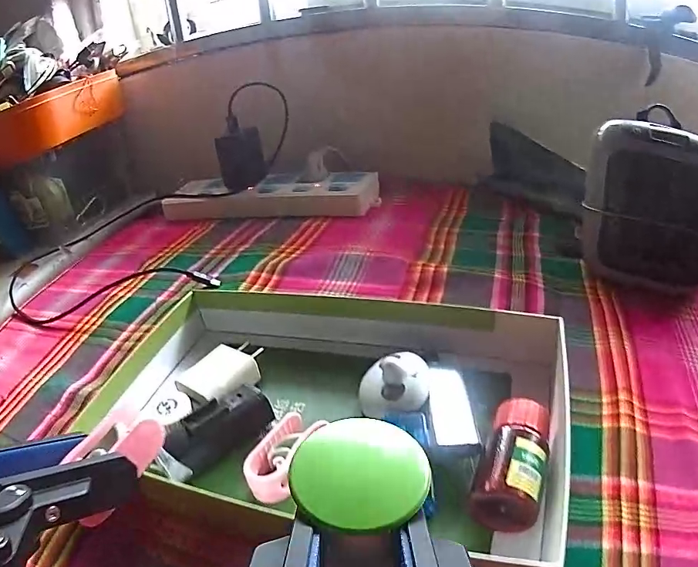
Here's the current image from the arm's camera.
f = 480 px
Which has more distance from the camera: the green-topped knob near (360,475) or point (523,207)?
point (523,207)
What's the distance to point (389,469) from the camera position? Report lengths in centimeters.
I'd estimate 10.3 cm.
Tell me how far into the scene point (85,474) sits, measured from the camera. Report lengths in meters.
I'd estimate 0.125 m.
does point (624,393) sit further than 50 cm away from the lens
No.
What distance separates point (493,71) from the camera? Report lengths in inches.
18.6 in.
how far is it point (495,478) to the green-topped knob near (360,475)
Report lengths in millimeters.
My estimate is 94 mm.
